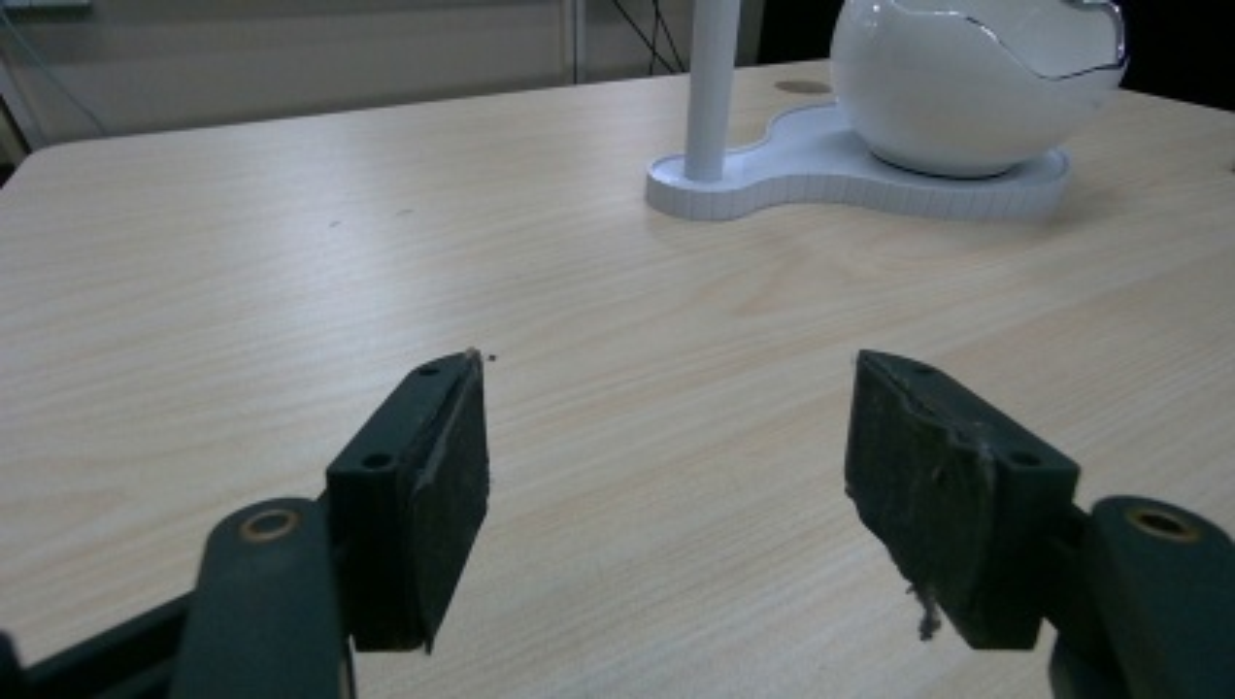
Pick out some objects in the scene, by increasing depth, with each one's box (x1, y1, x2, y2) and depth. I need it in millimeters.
1. white round bowl: [830, 0, 1127, 178]; 286 mm
2. white lamp stand: [647, 0, 1069, 221]; 349 mm

